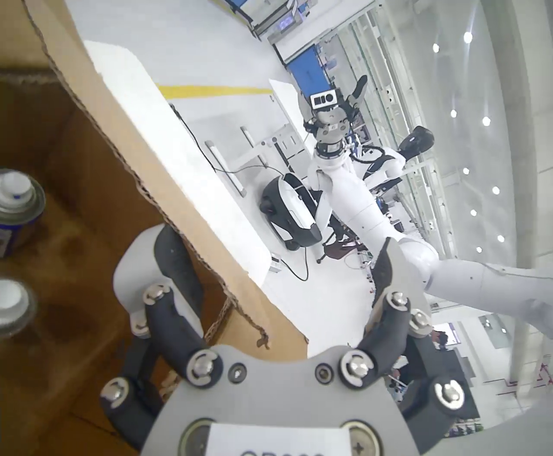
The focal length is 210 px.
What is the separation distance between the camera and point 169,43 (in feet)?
5.16

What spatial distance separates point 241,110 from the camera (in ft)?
7.59

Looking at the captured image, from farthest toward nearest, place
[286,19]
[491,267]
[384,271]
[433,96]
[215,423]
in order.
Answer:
1. [433,96]
2. [286,19]
3. [491,267]
4. [384,271]
5. [215,423]

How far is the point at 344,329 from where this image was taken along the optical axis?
99.15 inches

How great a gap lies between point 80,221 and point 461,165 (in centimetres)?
839.3

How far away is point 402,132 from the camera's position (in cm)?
635.1

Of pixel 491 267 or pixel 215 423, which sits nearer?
pixel 215 423

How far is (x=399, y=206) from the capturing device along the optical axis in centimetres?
664.1

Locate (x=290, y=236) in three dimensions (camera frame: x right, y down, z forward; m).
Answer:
(0.091, 0.082, 1.940)

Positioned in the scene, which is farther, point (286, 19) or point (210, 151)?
point (286, 19)

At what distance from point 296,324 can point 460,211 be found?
7669 mm

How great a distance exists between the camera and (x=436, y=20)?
179.67 inches

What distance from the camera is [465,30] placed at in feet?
14.40

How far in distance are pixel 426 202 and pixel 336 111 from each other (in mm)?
7856

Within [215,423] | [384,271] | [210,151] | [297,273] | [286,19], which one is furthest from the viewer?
[286,19]

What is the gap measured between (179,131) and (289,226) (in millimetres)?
1415

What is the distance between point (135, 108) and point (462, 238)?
9093 millimetres

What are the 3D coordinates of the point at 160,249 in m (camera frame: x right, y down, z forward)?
(-0.055, 0.010, 0.093)

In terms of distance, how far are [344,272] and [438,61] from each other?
6.32 m

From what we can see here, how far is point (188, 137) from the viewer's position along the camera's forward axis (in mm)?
481

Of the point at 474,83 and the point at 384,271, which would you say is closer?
the point at 384,271

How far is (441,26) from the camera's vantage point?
4.59 meters

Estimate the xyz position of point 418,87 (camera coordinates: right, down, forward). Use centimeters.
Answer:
(384.3, -395.6, 551.1)
